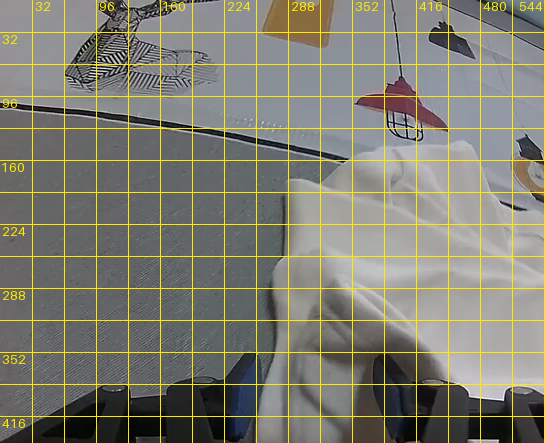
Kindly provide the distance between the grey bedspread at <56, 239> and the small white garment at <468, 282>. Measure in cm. Around 24.1 centimeters.
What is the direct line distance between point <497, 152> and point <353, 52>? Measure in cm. About 15.9 centimeters apart.
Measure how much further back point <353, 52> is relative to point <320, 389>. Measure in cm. 18.3 centimeters farther.
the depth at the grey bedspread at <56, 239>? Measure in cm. 21.8 centimeters.
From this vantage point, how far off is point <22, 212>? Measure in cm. Depth: 22.3 centimeters.
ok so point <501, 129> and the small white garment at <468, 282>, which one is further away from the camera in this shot Point <501, 129>, it's more distant.
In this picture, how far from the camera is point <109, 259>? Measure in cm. I'd estimate 21.7 centimeters.
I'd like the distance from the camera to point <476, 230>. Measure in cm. Roughly 24.6 centimeters.
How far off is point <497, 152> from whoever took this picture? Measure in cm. Roughly 31.9 centimeters.
